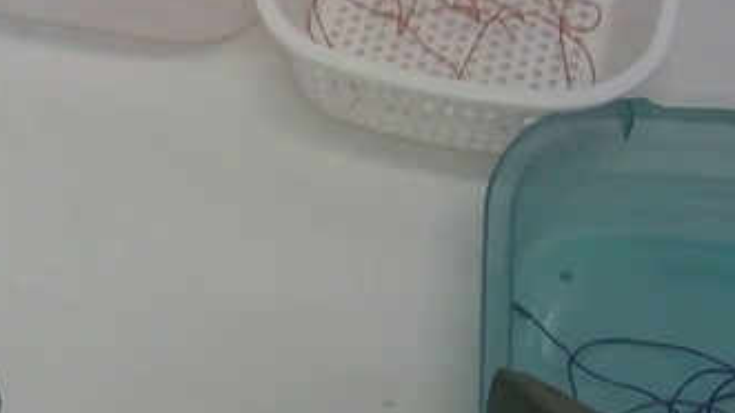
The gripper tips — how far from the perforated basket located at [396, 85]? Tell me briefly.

The distance separating the perforated basket located at [396, 85] from the fingertips is 360 mm.

